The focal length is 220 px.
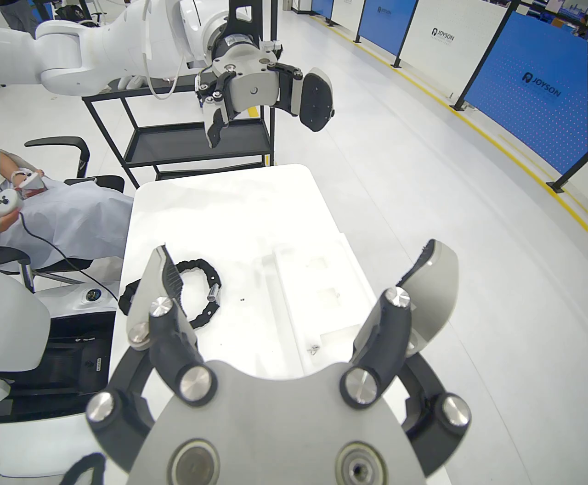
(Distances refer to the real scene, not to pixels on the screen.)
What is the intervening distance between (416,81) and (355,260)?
3.727 metres

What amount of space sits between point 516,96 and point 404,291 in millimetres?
3347

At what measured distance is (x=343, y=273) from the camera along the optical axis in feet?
1.798

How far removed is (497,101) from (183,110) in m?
3.362

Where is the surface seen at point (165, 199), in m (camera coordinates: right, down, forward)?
(-0.390, -0.109, 0.688)

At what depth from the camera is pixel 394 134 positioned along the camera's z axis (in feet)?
6.977

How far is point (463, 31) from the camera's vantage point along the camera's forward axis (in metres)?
2.254

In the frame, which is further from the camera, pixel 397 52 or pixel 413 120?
pixel 397 52

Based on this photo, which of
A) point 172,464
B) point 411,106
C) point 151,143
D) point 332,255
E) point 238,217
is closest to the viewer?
point 172,464

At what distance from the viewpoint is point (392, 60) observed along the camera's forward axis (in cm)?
336.9

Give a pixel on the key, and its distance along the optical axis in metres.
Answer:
[313,349], 0.446 metres

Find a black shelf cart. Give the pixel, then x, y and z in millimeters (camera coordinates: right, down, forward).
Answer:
[193,143], at (-536, -507, 1215)

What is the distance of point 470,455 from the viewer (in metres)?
0.784

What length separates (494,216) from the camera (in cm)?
158.5

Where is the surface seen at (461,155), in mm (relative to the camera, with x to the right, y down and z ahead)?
(1682, -755, 2024)

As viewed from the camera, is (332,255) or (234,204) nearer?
(332,255)

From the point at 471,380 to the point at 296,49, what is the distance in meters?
4.509

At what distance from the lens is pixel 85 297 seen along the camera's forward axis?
2.399 feet

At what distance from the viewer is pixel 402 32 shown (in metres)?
2.946
